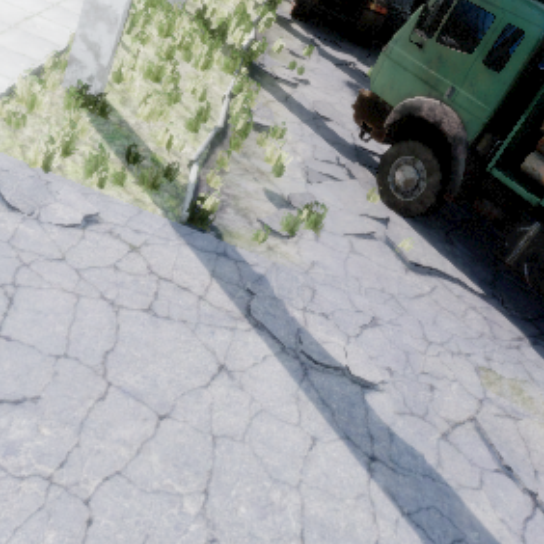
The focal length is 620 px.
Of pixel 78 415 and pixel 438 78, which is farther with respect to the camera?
pixel 438 78

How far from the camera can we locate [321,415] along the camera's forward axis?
242 inches

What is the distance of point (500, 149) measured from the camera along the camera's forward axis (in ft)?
28.4

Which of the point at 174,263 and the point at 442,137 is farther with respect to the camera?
the point at 442,137

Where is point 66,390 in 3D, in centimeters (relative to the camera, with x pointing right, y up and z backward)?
(-170, -95, -510)

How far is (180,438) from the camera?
17.2 ft

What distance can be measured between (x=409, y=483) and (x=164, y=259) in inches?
131

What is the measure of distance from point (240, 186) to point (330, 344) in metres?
3.08

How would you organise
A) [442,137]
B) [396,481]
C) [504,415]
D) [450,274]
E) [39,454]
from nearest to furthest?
[39,454] < [396,481] < [504,415] < [450,274] < [442,137]

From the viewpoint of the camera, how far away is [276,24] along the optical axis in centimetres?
1768

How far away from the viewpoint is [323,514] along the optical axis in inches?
209

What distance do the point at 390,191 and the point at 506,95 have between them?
95.6 inches

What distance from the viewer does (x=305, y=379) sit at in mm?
6440

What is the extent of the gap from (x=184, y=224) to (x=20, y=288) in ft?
7.95

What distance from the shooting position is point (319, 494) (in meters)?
5.44

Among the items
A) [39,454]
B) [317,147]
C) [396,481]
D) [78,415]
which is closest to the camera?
[39,454]

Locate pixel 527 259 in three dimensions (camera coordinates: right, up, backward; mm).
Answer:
(3409, 231, -8658)

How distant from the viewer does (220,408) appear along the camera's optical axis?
5678 mm

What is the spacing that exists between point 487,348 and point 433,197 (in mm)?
2629

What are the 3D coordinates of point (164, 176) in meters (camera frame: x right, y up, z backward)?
(-1.48, 1.34, -8.26)

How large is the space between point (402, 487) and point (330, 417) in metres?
0.84

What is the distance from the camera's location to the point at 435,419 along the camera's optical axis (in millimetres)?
6817

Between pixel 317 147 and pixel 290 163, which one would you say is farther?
pixel 317 147
